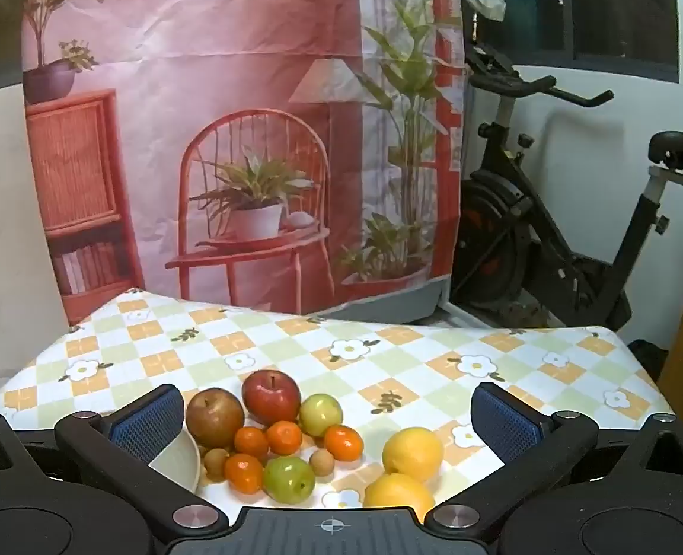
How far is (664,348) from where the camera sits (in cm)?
130.2

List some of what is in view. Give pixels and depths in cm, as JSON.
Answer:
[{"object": "checked cloth", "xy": [407, 361], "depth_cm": 63.0}]

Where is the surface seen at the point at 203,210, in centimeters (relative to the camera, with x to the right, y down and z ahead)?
(-35.2, -17.2, 109.0)

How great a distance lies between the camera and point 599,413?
489 millimetres

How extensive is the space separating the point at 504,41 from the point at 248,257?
154.8 centimetres

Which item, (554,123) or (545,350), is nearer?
(545,350)

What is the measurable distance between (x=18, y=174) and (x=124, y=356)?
851mm

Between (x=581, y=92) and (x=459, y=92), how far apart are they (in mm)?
499

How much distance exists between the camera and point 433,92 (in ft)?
4.38

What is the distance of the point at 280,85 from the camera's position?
3.528 ft

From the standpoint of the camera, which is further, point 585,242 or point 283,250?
point 585,242

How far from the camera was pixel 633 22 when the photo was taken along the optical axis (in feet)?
3.87

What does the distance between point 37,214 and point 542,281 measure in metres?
1.67

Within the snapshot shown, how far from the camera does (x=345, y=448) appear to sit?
43.9 centimetres

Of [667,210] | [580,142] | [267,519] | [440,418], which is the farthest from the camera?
[580,142]

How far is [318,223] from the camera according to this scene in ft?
4.23

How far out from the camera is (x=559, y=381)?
562mm

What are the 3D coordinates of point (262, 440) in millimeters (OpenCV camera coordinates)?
(-82, 172, 442)
